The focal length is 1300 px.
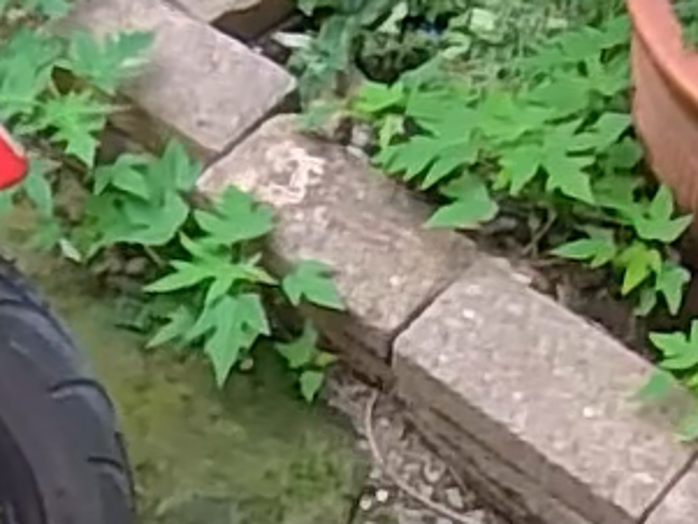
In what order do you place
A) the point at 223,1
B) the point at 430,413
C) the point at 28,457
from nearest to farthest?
the point at 28,457 → the point at 430,413 → the point at 223,1

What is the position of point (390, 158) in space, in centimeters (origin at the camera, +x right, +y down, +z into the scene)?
(3.2, -7.8, 98.0)

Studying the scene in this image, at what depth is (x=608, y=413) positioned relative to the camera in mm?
883

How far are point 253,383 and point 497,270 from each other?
8.60 inches

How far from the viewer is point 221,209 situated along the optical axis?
100.1cm

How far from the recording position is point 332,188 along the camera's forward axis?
1002 millimetres

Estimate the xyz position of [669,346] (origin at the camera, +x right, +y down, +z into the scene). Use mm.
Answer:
(219, 58, 884)

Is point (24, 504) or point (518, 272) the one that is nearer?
point (24, 504)

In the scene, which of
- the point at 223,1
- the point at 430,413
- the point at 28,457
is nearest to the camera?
the point at 28,457

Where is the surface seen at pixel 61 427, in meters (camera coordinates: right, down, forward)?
(-0.165, 0.095, 0.746)

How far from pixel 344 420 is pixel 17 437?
0.349 m

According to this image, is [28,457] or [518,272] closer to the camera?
[28,457]

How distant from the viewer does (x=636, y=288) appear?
0.977 m

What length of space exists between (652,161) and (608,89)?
0.068 m

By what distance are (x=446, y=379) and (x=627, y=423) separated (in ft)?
0.419

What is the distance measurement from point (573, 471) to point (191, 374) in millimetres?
335

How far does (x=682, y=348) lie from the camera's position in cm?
88.0

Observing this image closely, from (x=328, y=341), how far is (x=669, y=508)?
29.9 cm

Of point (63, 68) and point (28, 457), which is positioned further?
point (63, 68)

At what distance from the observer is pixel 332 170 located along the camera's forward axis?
3.323 feet

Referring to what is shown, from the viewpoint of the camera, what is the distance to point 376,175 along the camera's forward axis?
100.6cm

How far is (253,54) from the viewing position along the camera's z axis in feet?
3.635

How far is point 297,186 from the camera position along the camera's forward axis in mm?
1005
